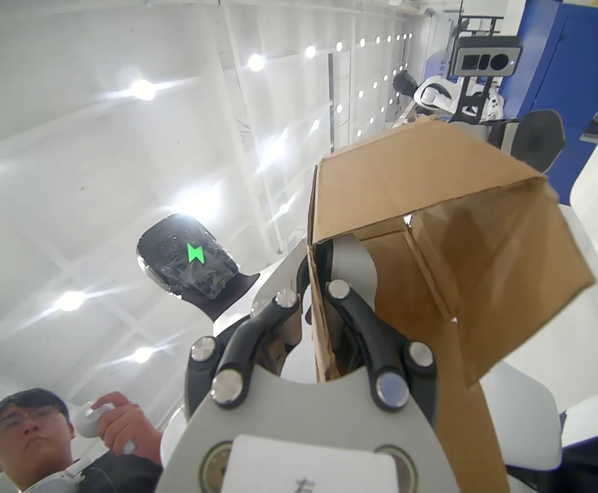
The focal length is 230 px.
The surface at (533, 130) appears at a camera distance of 0.20 m.
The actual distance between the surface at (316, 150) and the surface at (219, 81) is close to 2.49 m.
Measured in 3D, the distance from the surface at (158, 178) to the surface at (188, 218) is 3.15 m.
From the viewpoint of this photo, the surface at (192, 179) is 3.36 m away.
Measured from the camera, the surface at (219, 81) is 3.29 m away.
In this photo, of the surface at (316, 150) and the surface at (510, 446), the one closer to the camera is the surface at (510, 446).
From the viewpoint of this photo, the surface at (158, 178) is 3.02 m away.
